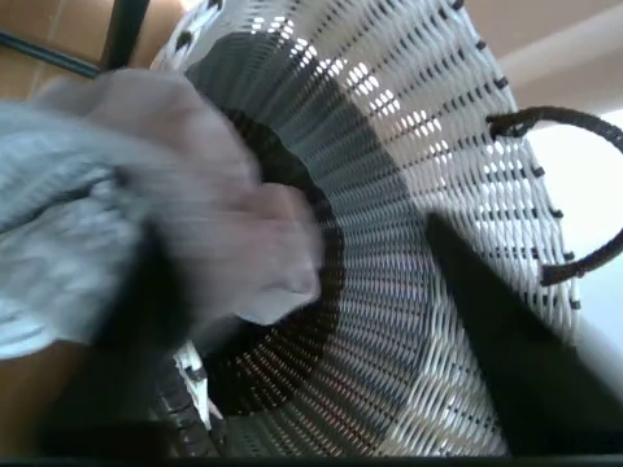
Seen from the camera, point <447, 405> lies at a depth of 455 mm.
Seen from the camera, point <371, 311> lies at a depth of 594 mm.
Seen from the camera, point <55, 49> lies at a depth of 546 mm.
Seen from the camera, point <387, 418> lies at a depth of 510 mm.
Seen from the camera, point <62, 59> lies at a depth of 555 mm.
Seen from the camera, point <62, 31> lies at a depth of 548 mm.
